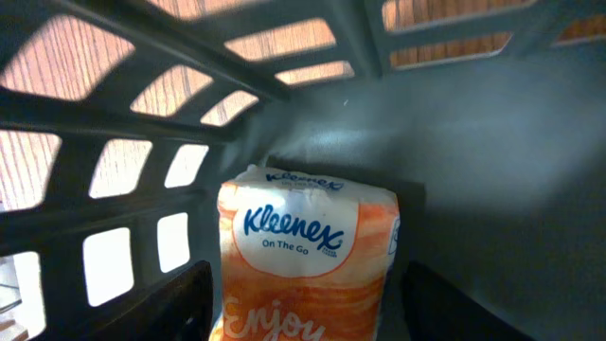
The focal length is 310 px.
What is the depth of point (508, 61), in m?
0.083
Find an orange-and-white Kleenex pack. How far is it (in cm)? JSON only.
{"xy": [310, 225], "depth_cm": 8.4}
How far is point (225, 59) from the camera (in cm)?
6.8
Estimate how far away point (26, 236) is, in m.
0.065
